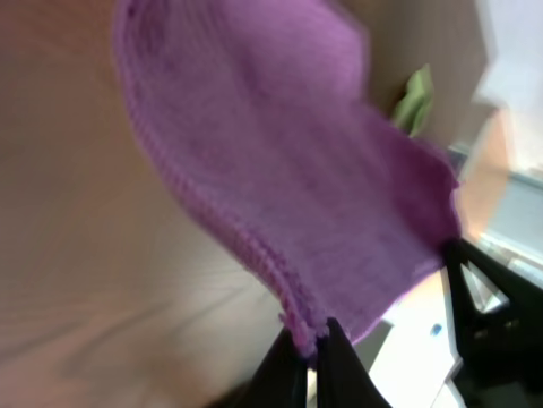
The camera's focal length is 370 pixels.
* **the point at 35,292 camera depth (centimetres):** 27
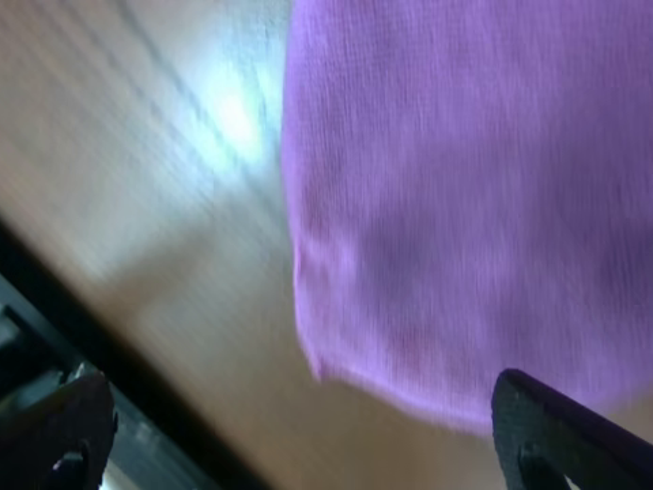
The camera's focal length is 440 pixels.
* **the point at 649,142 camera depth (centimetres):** 12
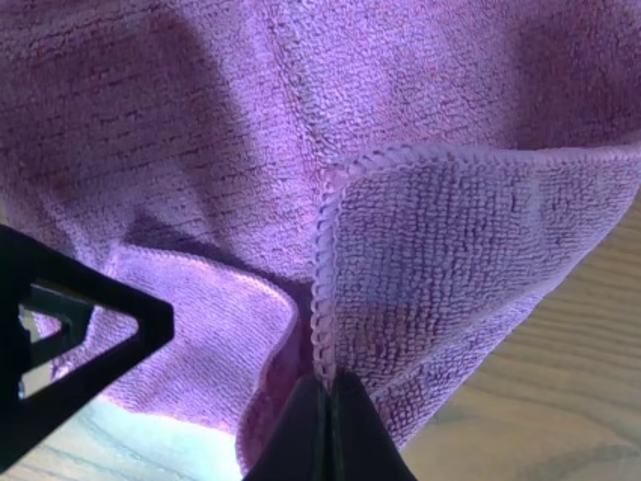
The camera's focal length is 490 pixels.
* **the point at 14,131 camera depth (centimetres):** 21
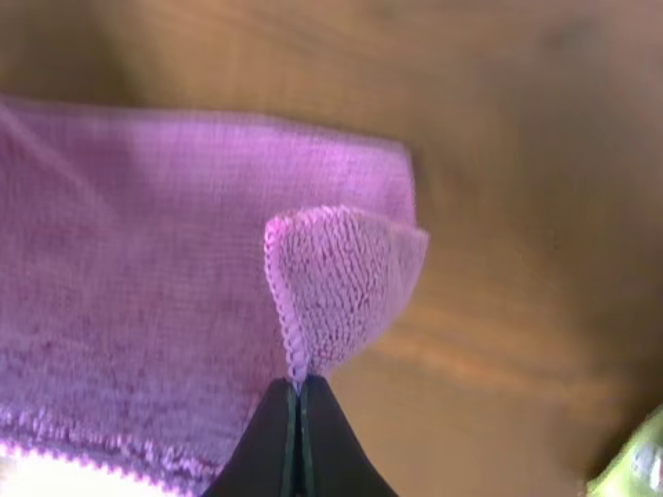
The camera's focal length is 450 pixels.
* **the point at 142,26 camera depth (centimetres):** 30
